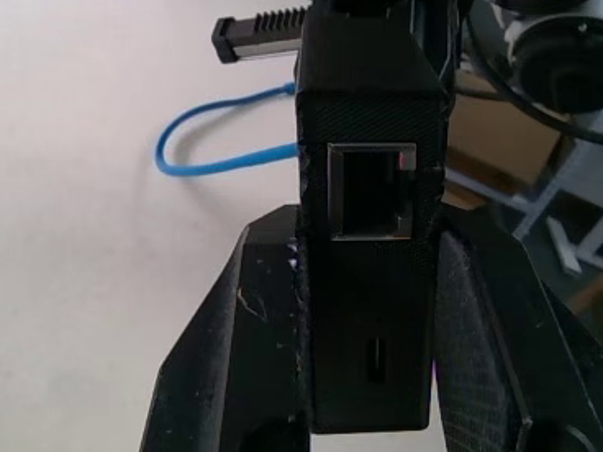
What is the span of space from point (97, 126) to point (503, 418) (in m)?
0.306

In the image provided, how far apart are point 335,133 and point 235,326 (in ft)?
0.102

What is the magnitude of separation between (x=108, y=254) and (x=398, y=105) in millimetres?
213

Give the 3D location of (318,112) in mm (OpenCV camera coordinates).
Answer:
(2, -15, 86)

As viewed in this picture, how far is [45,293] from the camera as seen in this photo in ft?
0.805

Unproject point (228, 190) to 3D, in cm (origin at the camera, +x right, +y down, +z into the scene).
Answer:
(-3.9, -1.9, 34.3)

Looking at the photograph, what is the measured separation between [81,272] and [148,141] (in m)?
0.106

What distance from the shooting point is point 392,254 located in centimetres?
9.1

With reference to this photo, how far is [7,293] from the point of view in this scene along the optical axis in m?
0.238

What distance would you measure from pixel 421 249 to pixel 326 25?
46 millimetres

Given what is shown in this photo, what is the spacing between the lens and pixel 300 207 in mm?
90

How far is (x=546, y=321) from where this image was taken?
70 millimetres

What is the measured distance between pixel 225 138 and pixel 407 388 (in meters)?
0.297

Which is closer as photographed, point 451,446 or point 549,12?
point 451,446

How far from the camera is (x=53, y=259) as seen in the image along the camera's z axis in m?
0.258

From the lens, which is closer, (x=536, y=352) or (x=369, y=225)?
(x=536, y=352)

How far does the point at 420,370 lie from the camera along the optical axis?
0.322ft

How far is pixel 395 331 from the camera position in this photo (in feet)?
0.309

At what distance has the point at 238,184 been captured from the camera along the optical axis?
0.351 metres

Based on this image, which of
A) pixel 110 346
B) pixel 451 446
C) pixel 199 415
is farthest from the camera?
pixel 110 346

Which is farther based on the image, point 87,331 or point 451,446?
point 87,331

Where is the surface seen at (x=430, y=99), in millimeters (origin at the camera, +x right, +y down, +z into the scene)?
(17, -17, 85)

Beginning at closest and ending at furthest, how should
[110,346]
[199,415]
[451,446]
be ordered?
[199,415] < [451,446] < [110,346]
